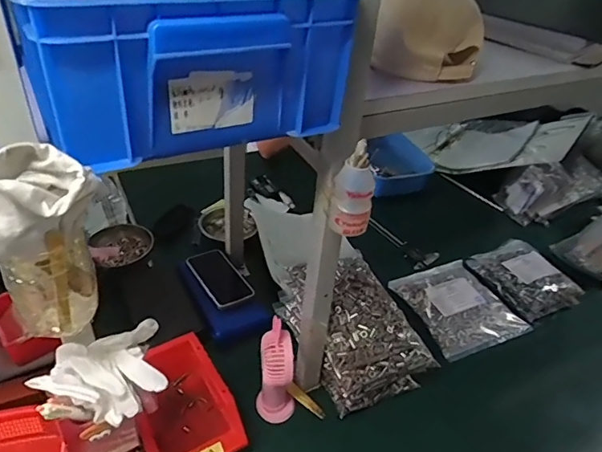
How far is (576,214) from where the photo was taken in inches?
44.39

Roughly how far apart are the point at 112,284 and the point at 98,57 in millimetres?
583

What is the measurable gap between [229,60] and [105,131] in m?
0.108

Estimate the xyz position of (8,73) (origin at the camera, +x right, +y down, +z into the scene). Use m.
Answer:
(-0.201, -0.105, 0.333)

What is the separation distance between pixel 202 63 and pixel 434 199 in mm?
1085

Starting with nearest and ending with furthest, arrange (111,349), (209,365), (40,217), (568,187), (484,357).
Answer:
(40,217)
(111,349)
(209,365)
(484,357)
(568,187)

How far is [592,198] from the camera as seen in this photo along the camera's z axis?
113.6 cm

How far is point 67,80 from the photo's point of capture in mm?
331

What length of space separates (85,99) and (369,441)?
59.1 cm

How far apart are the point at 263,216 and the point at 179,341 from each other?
1.392ft

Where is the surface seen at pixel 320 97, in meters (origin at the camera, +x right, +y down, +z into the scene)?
(0.018, -0.118, 0.443)

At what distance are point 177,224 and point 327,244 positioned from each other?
1.876ft

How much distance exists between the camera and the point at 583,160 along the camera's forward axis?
1194 mm

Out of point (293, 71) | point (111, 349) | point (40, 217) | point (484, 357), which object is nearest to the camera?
point (40, 217)

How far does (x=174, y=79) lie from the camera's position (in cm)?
36.4

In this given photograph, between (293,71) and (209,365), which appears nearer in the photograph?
(293,71)

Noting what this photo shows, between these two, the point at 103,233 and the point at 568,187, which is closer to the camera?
the point at 103,233

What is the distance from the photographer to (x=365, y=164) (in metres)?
0.495

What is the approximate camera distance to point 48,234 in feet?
1.165

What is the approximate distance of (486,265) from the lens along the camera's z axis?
3.211 feet

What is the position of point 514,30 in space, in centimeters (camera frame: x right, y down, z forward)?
(30.6, -28.1, 69.4)

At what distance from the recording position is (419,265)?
1.026 metres

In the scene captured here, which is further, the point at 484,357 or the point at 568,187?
the point at 568,187
